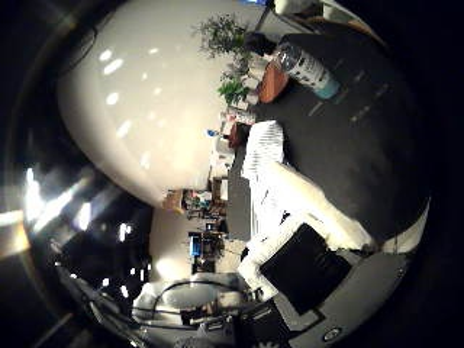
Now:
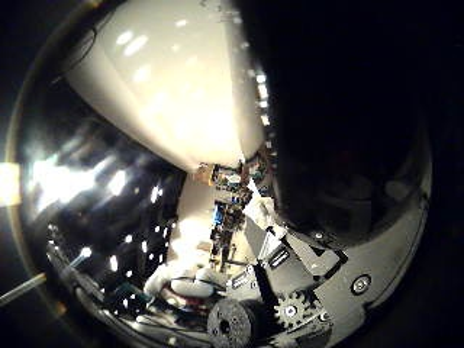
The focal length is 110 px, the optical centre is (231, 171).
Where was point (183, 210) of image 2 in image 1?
[155, 249]
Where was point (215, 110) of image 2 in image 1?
[182, 129]
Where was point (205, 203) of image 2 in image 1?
[177, 238]
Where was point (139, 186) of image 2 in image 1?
[106, 222]
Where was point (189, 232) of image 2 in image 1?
[167, 272]
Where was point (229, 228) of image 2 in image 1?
[210, 257]
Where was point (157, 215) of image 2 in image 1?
[129, 256]
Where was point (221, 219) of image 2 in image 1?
[199, 250]
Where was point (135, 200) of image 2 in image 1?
[104, 239]
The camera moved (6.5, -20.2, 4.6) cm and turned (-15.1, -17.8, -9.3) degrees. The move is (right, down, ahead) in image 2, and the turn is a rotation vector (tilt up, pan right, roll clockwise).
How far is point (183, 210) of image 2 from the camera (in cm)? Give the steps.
In image 1: (155, 249)
Lens distortion: too large to triangulate
Depth ≈ 561.6 cm
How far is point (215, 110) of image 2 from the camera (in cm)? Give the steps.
In image 1: (182, 129)
Lens distortion: too large to triangulate
Depth ≈ 95.4 cm
